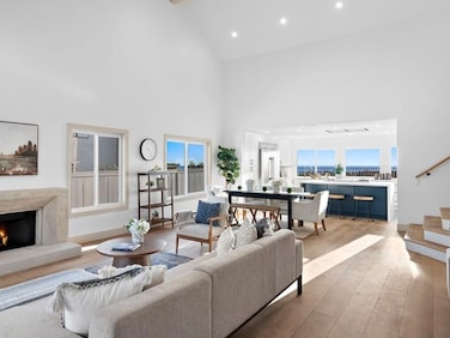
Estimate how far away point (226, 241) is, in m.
2.846
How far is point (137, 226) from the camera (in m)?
3.717
